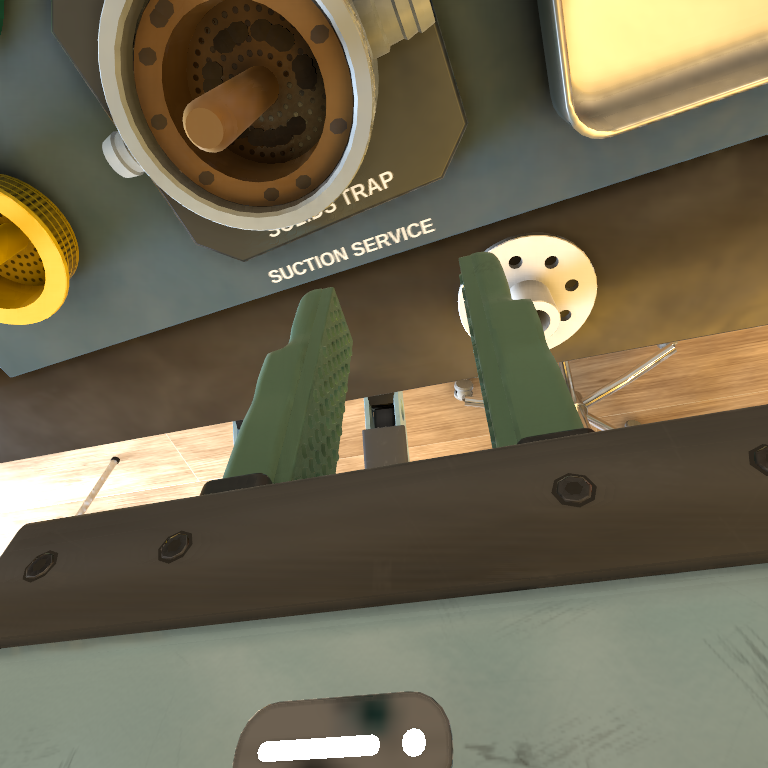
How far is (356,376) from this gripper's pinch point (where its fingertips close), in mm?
158

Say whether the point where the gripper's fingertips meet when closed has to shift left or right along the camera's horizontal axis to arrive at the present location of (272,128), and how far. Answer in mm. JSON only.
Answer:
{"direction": "left", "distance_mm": 47}

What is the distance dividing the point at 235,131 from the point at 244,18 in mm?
65

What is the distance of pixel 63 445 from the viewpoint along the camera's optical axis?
349 millimetres

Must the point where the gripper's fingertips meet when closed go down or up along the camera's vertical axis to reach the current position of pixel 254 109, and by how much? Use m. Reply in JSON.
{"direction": "up", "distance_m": 0.058}

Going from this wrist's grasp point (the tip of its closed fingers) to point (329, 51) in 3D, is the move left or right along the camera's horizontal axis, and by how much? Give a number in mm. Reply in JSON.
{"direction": "left", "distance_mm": 22}

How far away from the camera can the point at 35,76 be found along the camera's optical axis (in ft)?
0.68

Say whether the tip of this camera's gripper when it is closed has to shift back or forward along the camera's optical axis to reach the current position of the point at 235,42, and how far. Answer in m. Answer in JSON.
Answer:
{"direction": "forward", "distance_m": 0.025}

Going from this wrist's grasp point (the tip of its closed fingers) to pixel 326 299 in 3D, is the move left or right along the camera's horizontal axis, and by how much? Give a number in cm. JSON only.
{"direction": "left", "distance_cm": 2.1}

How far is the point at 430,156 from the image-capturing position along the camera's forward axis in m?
0.21

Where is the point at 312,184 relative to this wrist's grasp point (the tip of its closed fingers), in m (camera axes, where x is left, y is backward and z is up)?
(0.031, -0.031, 0.046)

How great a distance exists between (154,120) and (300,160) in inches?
1.95

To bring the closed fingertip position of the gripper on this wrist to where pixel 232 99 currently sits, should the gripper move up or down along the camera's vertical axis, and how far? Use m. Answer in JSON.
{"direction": "up", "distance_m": 0.053}

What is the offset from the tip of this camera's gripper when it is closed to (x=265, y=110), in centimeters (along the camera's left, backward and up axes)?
(4.5, -2.3, 6.8)

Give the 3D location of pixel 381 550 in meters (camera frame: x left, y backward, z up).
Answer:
(0.000, -0.059, -0.019)

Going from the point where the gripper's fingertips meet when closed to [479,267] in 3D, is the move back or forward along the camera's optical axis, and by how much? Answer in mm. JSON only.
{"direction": "back", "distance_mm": 19}

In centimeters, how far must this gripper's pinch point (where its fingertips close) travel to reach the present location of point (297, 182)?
6.7

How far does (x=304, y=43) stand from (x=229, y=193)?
56 mm

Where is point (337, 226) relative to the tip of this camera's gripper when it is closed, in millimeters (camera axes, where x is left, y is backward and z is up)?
(27, -91, 50)

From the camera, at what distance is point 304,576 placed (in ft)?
0.19
